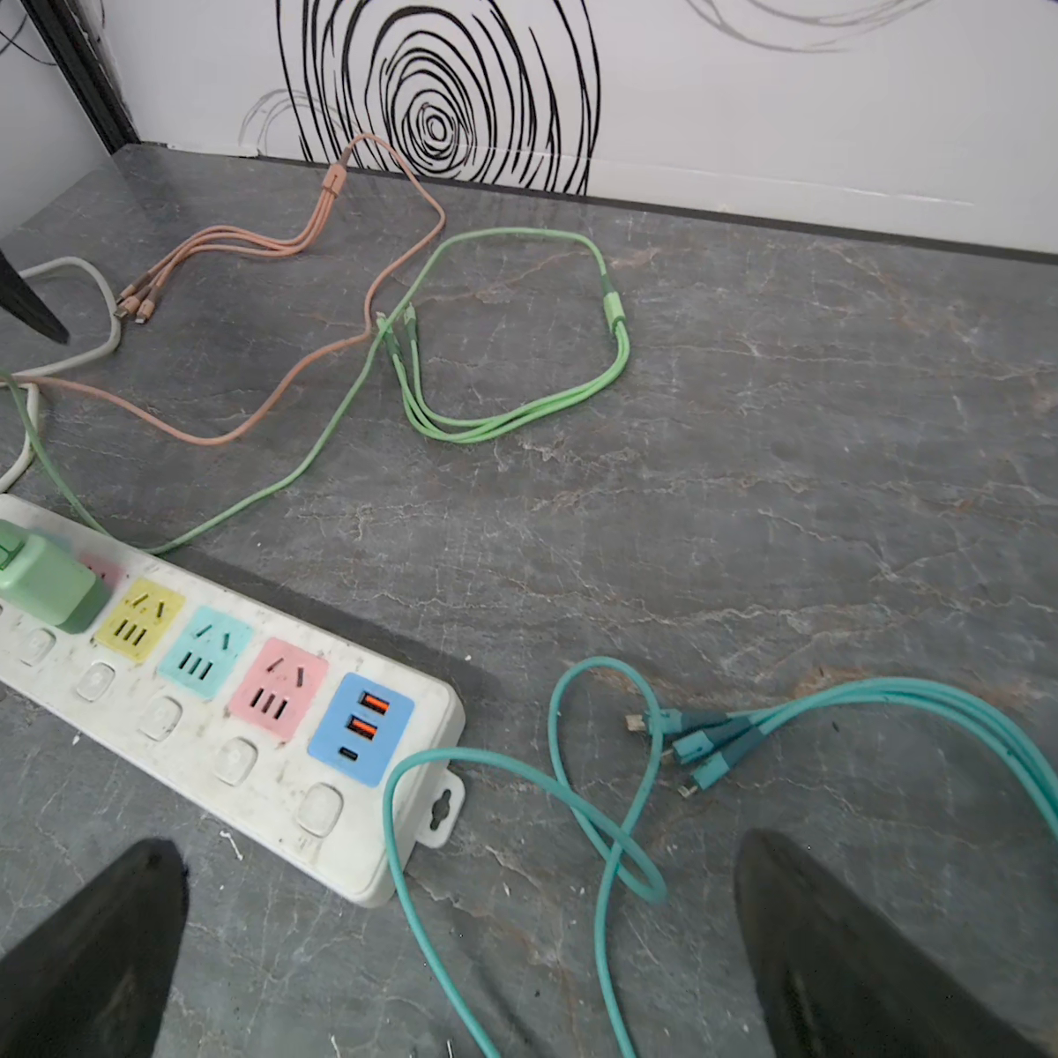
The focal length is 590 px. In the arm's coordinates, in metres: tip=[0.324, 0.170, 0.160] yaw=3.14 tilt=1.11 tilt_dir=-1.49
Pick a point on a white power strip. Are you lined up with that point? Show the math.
White power strip: pixel (261, 714)
Going straight down, the gripper lands at: (521, 935)
Offset right in the image: about -0.099 m
Offset up in the image: about 0.072 m
Image right, in the arm's axes = (cos(yaw), sin(yaw)) = (cos(3.14), sin(3.14)) = (-1.000, 0.002)
Image up, in the arm's axes = (-sin(yaw), cos(yaw)) = (-0.002, -1.000)
Move = offset right * image right + offset up * image up = -0.099 * (-1.000, 0.002) + 0.072 * (-0.002, -1.000) = (0.099, -0.072) m
Target = tip + move = (0.324, 0.170) + (0.099, -0.072) = (0.423, 0.098) m
Length of the move = sqrt(0.099^2 + (-0.072)^2) = 0.122 m
Lined up (within 0.02 m)? 0.122 >= 0.02, so no
